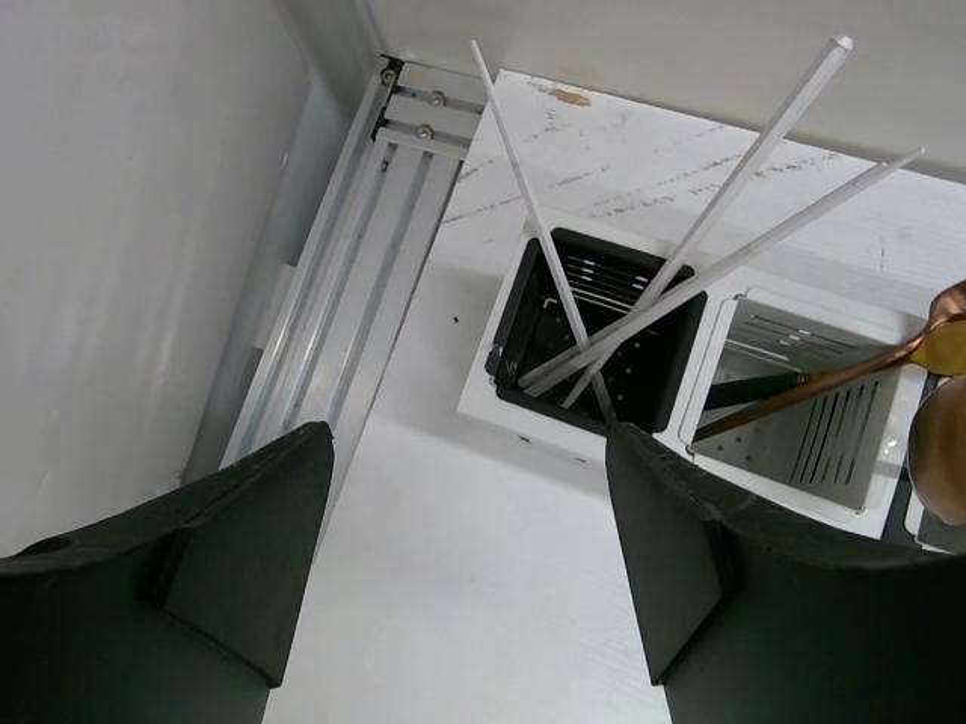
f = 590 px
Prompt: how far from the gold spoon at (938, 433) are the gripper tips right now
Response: Approx. 155 millimeters.

